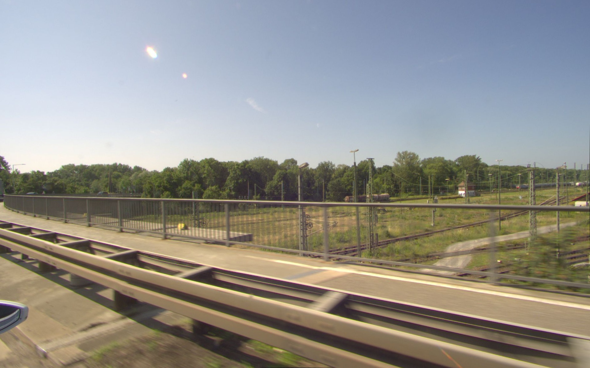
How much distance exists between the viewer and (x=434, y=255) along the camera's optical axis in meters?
39.3

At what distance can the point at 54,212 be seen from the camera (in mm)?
12951

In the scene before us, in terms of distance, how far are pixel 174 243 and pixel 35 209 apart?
12.7m

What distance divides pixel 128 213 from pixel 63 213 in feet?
18.4

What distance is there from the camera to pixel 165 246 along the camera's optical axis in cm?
667

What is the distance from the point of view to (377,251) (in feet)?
131

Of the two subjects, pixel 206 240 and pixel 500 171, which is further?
pixel 500 171

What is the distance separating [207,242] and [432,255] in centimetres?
3844

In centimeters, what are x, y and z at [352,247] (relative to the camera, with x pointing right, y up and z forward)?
(864, -860, 4611)

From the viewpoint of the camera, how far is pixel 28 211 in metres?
16.7

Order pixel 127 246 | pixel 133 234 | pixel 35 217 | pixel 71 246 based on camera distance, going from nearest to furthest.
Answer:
pixel 71 246
pixel 127 246
pixel 133 234
pixel 35 217

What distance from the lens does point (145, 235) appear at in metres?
8.22

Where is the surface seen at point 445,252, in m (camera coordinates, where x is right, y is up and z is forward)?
(20.19, -8.19, 40.54)

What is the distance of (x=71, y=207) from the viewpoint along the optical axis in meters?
11.6

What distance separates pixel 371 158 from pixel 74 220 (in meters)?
54.6

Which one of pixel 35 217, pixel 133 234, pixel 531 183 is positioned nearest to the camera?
pixel 133 234

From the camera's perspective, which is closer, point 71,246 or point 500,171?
point 71,246

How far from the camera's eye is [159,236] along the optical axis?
785 centimetres

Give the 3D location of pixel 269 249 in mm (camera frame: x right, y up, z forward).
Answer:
(-3690, -8239, 43417)

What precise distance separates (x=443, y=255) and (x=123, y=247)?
132 ft

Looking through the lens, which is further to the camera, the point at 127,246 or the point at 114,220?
the point at 114,220

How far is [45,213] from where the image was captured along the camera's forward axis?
1371 centimetres

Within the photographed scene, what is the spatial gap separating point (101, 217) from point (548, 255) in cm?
1157
